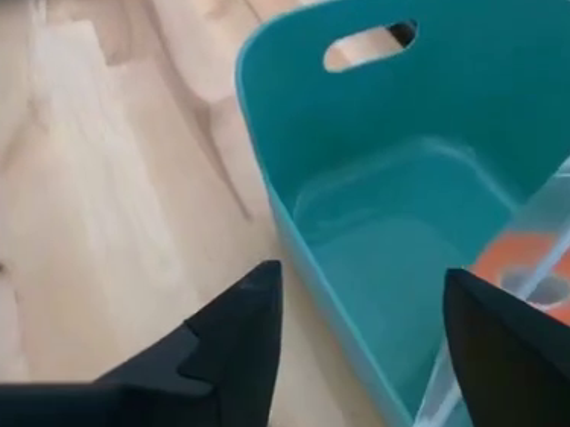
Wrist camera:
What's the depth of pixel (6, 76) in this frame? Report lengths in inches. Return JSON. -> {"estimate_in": 14.6}
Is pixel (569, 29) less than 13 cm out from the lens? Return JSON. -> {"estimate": false}
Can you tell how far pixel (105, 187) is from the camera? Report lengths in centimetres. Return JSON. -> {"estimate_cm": 31.8}
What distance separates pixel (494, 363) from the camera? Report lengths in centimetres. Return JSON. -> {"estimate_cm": 8.0}
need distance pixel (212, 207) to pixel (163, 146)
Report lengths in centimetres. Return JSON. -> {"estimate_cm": 6.1}
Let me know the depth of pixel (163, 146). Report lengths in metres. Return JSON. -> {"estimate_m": 0.337}
